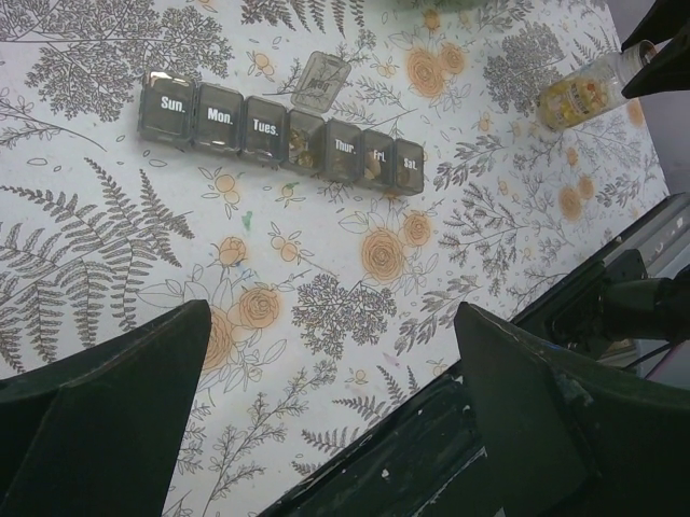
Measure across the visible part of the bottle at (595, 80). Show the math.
Physical size ≈ 4.8 cm
Endpoints: (588, 64), (610, 109)
Size in pixels = √((610 - 588)² + (109 - 64)²) = 50 px
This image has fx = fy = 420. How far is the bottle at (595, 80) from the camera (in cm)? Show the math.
Distance from the camera = focal length · physical size / size in pixels = 420 · 4.8 / 50 = 40.3 cm
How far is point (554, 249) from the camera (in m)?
0.432
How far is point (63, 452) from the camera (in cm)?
7.2
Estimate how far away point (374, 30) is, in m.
0.346
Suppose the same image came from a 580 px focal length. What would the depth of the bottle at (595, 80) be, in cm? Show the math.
Distance from the camera = focal length · physical size / size in pixels = 580 · 4.8 / 50 = 55.7 cm
